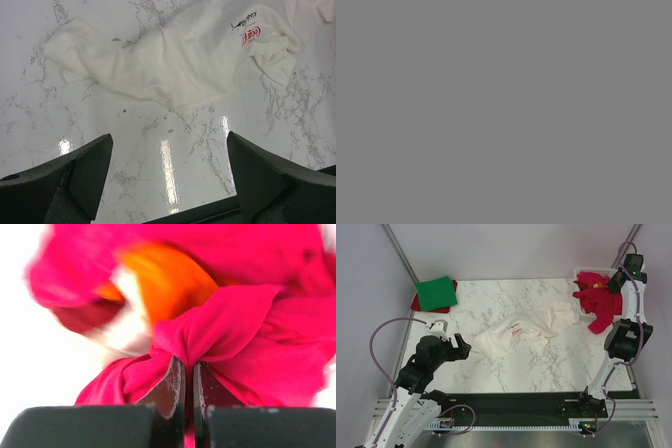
**In the left-right direction, how far is the orange t-shirt at <165, 277> from the fingers in inches? Positive means right.**
-0.8

**Left/right offset of the magenta t-shirt at <219, 326> with respect to the end effector in inches? Positive means right.**
+0.7

**Looking down the gripper's axis, how far ahead of the tips is the magenta t-shirt at <219, 326> in inches?**
0.4

**With 6.8 inches more along my pointing direction, would I still be short of the orange t-shirt at <165, 277>? (Y/N)**
N.

